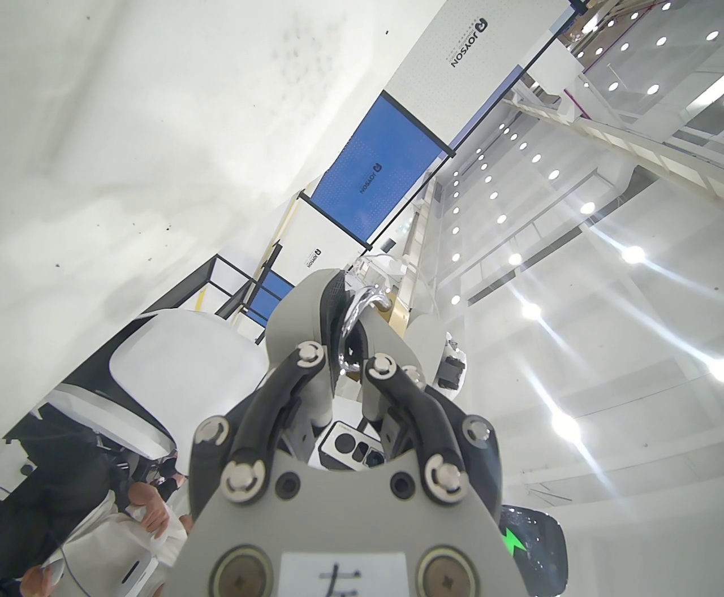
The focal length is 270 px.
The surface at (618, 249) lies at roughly 677.2 centimetres from the camera.
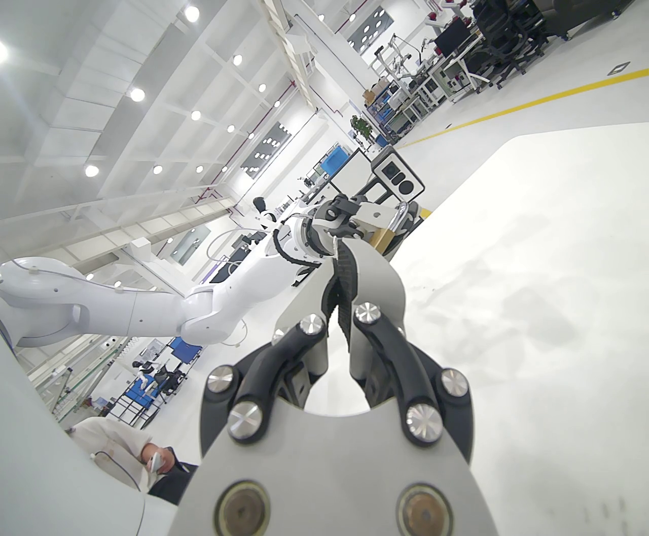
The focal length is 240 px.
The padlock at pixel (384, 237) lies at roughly 24.2 centimetres from the camera.
